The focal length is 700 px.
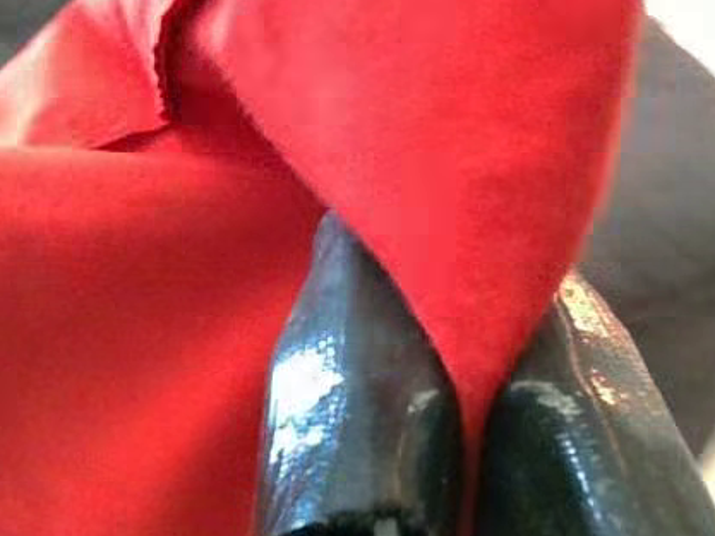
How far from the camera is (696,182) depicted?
0.498 meters

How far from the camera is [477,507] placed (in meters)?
0.063

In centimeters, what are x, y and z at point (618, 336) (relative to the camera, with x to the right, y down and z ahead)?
(2.3, 0.6, 6.3)

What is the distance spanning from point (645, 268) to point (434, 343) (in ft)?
1.552

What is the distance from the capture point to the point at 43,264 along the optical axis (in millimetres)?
92

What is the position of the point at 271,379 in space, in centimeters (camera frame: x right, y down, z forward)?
(-0.8, 1.0, 6.3)

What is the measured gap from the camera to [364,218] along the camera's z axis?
63 millimetres

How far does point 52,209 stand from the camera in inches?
3.69

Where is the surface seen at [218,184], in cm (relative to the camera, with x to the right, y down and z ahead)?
(-1.9, -1.2, 9.4)

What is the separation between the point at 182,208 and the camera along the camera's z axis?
93 mm

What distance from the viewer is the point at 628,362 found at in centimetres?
6.1

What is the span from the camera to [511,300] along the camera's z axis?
60 mm

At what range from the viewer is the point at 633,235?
1.624 feet
